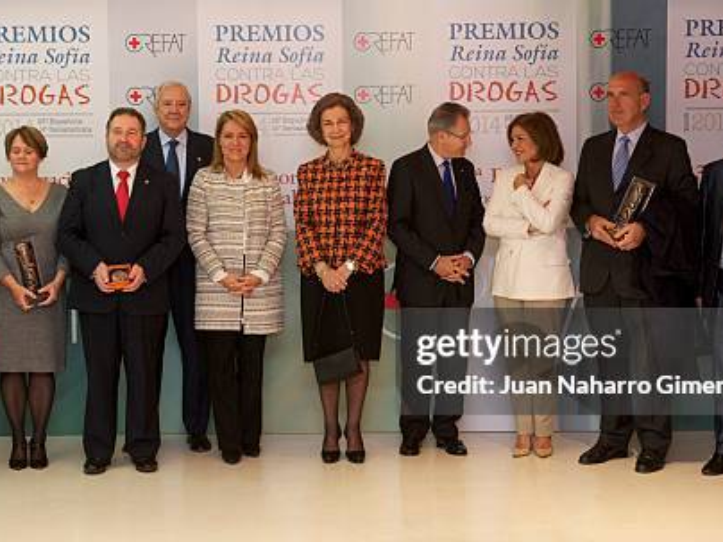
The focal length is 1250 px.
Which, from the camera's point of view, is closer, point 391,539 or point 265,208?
point 391,539

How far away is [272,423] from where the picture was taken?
724 cm

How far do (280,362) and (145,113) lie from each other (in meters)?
1.63

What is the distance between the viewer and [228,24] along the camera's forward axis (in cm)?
705

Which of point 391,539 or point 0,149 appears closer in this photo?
point 391,539

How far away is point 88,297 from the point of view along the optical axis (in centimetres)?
609

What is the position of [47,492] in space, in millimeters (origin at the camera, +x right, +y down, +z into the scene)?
(-1466, 1037, 5756)

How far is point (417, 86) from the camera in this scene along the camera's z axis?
712 centimetres

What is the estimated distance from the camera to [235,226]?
20.4 feet

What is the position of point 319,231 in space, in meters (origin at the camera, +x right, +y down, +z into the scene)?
(-0.21, -0.20, 6.26)

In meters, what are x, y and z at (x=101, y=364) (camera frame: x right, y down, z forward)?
(-1.29, 0.46, 6.15)

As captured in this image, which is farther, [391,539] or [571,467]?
[571,467]

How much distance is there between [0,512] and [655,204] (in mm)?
3406

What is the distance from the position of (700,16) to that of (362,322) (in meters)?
2.67

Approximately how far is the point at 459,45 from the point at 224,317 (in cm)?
215

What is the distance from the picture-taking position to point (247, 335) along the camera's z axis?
6311mm

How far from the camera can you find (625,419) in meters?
6.42

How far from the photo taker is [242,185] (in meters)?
6.26

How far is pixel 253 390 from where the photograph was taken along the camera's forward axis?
21.1ft

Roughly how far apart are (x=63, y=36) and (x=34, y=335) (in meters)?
1.88

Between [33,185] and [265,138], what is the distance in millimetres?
1436
